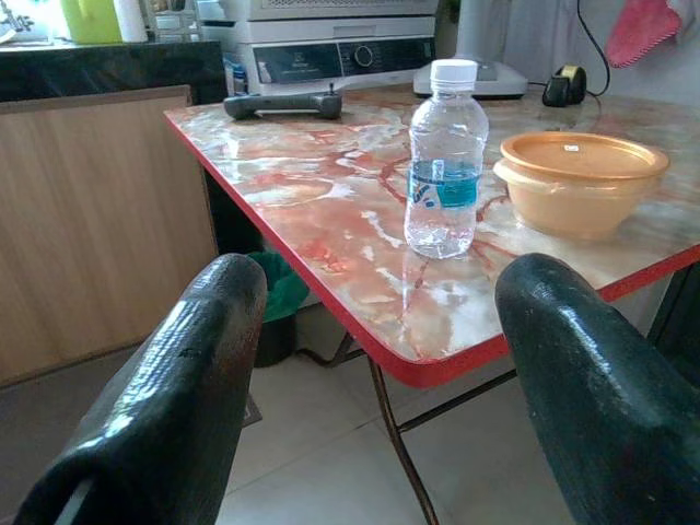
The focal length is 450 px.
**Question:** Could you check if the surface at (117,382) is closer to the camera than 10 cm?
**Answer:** yes

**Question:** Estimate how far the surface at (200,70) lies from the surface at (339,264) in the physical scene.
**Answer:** The distance separating the surface at (339,264) and the surface at (200,70) is roughly 98.2 cm.

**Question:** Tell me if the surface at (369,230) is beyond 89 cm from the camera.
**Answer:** no

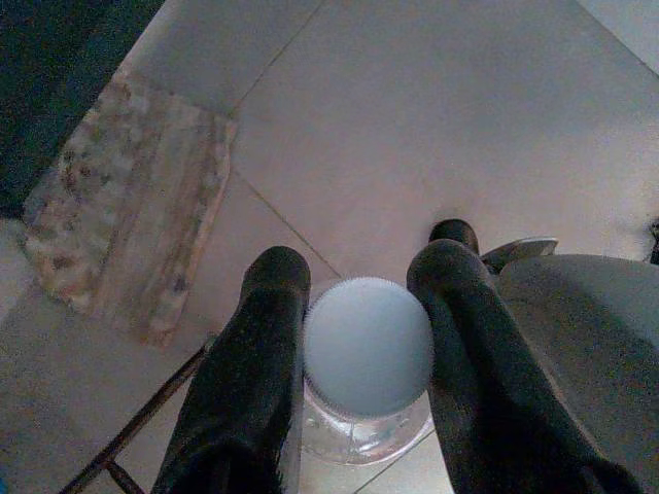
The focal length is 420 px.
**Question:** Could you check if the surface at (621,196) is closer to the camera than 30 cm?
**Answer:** no

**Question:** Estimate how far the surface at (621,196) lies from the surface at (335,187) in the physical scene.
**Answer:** The distance separating the surface at (335,187) and the surface at (621,196) is roughly 37.5 cm.

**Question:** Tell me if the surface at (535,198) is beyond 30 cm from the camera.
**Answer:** yes

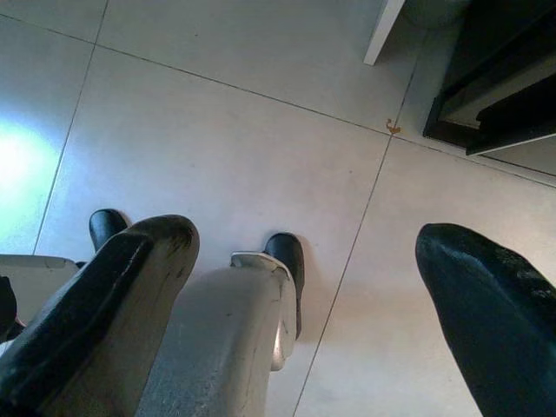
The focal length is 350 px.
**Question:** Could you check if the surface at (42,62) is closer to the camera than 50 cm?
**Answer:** no

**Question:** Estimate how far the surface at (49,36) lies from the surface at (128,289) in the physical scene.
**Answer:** The distance separating the surface at (128,289) and the surface at (49,36) is roughly 77.2 cm.

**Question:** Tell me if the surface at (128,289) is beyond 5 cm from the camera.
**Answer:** yes

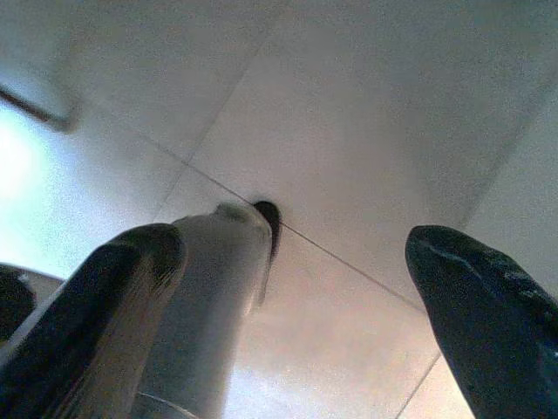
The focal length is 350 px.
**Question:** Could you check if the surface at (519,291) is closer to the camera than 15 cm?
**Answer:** yes

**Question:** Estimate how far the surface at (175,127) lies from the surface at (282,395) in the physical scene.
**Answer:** The distance separating the surface at (282,395) and the surface at (175,127) is roughly 52.5 cm.

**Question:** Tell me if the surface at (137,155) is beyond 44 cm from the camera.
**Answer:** yes

